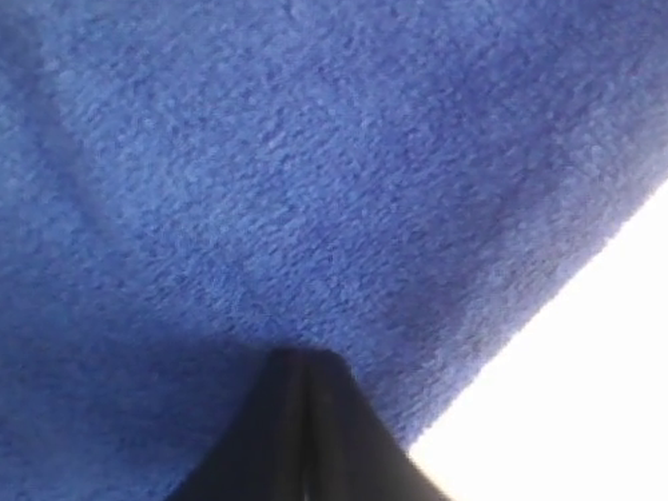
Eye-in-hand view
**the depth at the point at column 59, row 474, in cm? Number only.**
11.1

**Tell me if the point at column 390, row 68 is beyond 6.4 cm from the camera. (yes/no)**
yes

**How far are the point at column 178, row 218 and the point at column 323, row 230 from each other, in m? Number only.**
0.024

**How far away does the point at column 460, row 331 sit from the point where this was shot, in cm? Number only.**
12.1

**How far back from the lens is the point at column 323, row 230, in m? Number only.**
0.109

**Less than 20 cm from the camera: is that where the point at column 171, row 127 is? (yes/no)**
yes

